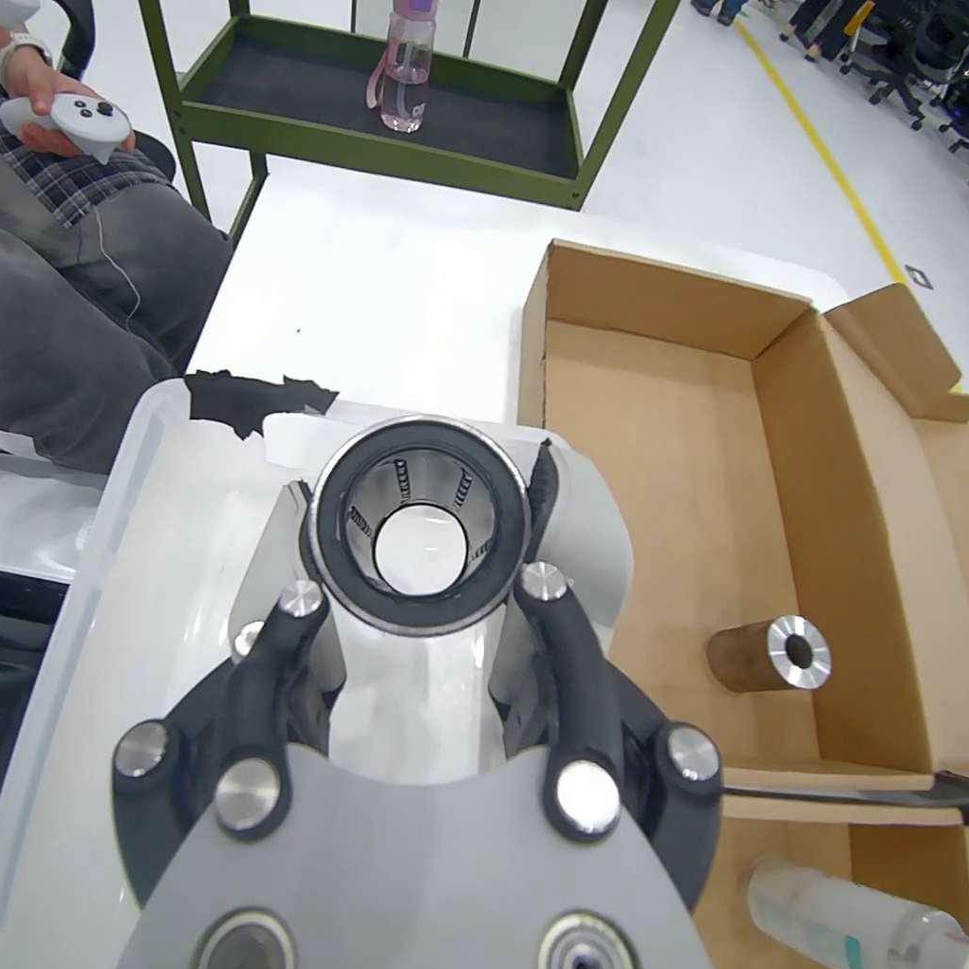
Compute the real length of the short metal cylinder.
2.5 inches.

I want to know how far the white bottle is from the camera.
It's 6.4 inches away.

